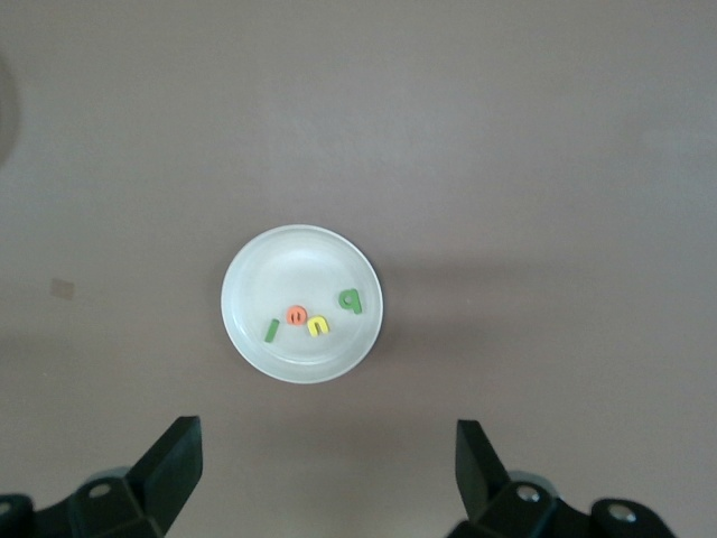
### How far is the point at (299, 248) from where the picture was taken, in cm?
54.1

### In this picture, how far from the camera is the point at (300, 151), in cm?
52.6

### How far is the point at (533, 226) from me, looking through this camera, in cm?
53.1

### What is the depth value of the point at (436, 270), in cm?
54.3

